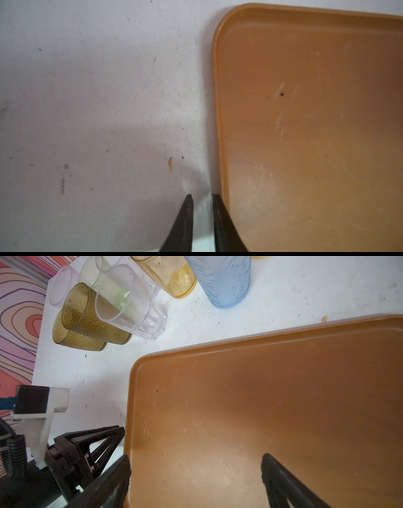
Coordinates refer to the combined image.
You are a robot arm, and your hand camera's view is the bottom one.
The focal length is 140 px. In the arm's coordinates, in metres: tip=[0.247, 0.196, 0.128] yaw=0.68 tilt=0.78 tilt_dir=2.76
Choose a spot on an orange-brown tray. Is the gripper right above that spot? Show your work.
Orange-brown tray: at (261, 397)
Where the gripper would land: (227, 435)
Offset right in the image ≈ 0.048 m
Offset up in the image ≈ 0.047 m
Image right, in the arm's axes = (cos(yaw), sin(yaw)) = (cos(0.68), sin(0.68)) = (0.778, 0.629)
Image up, in the arm's axes = (-sin(yaw), cos(yaw)) = (-0.629, 0.778)
Move = offset right * image right + offset up * image up = 0.048 * (0.778, 0.629) + 0.047 * (-0.629, 0.778) = (0.008, 0.067) m
Goal = tip + move = (0.247, 0.196) + (0.008, 0.067) = (0.255, 0.263) m
Length of the move = sqrt(0.008^2 + 0.067^2) = 0.067 m
Lined up (within 0.02 m)? 0.067 >= 0.02, so no
